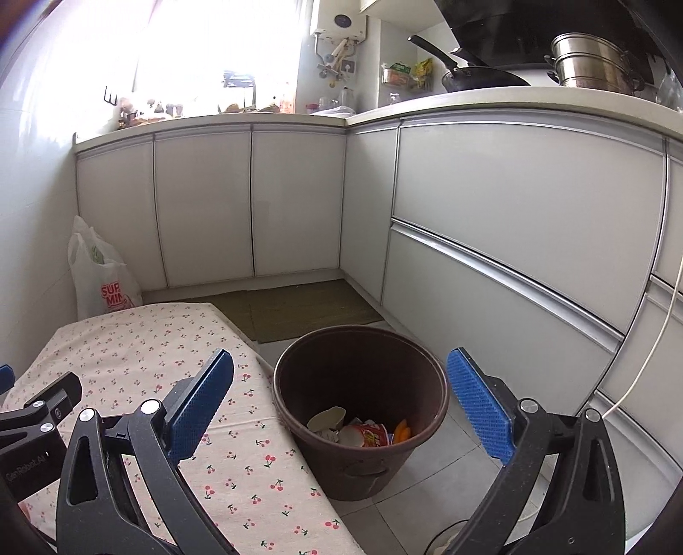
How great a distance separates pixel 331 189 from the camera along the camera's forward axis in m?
1.082

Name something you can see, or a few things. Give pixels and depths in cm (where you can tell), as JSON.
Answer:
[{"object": "dark brown bin", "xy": [361, 431], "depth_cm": 40.0}, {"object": "white cord", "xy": [657, 341]}, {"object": "green mat", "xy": [299, 308], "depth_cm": 105.2}, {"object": "orange scrap", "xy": [401, 433], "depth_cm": 41.2}]

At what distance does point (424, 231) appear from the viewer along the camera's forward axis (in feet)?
2.207

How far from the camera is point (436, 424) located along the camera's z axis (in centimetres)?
27.4

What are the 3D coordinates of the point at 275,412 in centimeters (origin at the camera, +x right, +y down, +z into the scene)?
(-8.9, 18.0, 31.3)

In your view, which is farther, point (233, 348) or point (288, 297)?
point (288, 297)

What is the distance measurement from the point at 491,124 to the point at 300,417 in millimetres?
708

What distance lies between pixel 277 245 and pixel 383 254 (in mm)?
471

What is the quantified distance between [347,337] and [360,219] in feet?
2.088

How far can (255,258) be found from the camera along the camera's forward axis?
3.521 ft

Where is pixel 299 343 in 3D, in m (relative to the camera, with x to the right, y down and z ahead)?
(-0.069, 0.104, 0.416)

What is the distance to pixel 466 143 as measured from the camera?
0.487 m

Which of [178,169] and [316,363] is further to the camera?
[178,169]

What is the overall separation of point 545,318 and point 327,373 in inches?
16.62

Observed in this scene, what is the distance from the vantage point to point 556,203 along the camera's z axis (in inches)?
12.80

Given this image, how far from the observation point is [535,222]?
37.1 cm

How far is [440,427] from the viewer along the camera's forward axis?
1.813 feet
